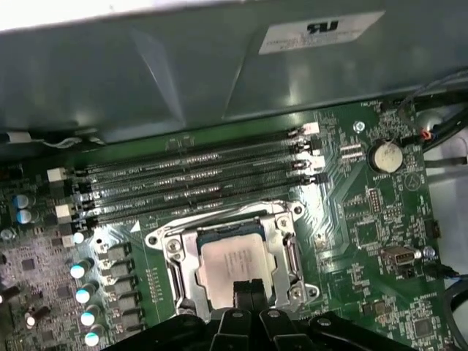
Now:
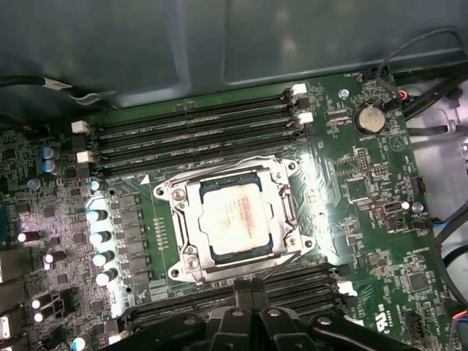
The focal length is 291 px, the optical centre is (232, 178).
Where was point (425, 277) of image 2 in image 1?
[431, 323]
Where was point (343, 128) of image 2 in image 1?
[356, 166]
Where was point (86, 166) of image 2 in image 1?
[67, 220]
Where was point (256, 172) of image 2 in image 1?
[259, 219]
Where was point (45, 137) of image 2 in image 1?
[18, 179]
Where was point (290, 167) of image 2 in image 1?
[296, 211]
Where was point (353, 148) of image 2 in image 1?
[365, 188]
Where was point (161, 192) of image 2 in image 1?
[154, 241]
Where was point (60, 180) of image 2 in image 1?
[38, 228]
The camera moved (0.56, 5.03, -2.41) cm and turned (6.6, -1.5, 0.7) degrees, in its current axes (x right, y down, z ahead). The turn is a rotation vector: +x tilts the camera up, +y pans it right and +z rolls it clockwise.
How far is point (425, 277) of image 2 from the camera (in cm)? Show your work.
In image 1: (431, 323)
Lens distortion: small
Corrected for the turn = (431, 323) rotated by (-6.6, 1.5, -0.7) degrees = (459, 368)
Shift in y = 368 - 277 = 91 px
Pixels from centre = 368 - 178 = 190 px
Depth = (focal length · move down - pixels from centre · move ahead) / shift = (291 · 5.03 - 190 · (-2.41)) / 91 = (1463.73 - (-457.9)) / 91 = 1921.63 / 91 = 21.1 cm
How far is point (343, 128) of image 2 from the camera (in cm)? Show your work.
In image 1: (356, 166)
Lens distortion: small
Corrected for the turn = (356, 166) rotated by (-6.6, 1.5, -0.7) degrees = (365, 198)
Shift in y = 198 - 128 = 70 px
Pixels from centre = 198 - 178 = 20 px
Depth = (focal length · move down - pixels from centre · move ahead) / shift = (291 · 5.03 - 20 · (-2.41)) / 70 = (1463.73 - (-48.2)) / 70 = 1511.93 / 70 = 21.6 cm
